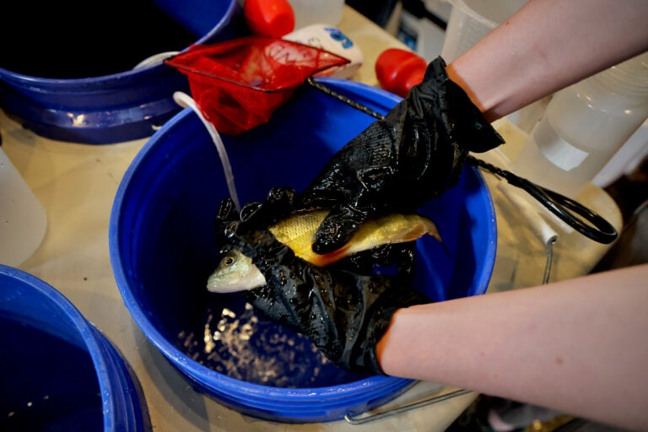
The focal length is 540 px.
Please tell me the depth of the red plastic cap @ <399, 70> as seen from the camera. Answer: 58 centimeters
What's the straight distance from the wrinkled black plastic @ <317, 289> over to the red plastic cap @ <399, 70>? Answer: 30 centimeters
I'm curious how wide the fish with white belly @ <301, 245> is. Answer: 5 centimeters
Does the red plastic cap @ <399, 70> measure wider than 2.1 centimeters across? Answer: yes
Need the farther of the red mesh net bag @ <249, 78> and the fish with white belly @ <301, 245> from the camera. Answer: the red mesh net bag
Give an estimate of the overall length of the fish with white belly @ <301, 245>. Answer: 18 centimeters
